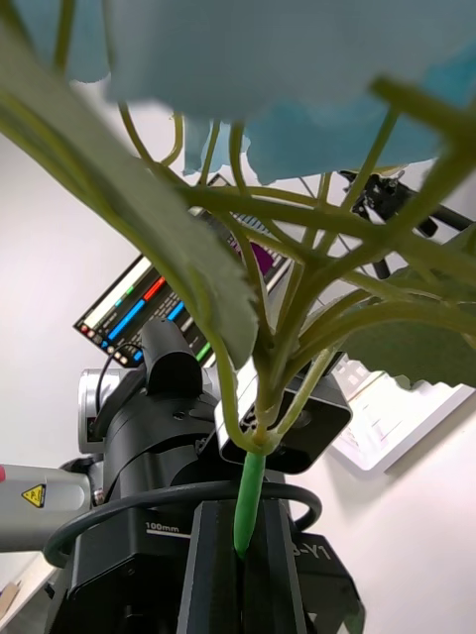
Input: How far off is the spot at <159, 565> from whoever took this picture? I need it in m. Digits only.
Output: 0.132
Input: How far off is the spot at <450, 460> from whoever took this picture? I need it in m. Digits only.
Output: 0.549
Input: How far off is the spot at <61, 268> from whoever took this picture? I need it in m. Digits only.
Output: 2.254
Input: How far off is the spot at <400, 551> from whoever took this picture? I need it in m. Digits only.
Output: 0.518
Input: How far off is the spot at <151, 364> from whoever took this picture? I need it in m. Digits only.
Output: 0.248
Input: How far off is the spot at <100, 514> from whoever took this picture? I need it in m. Digits only.
Output: 0.149
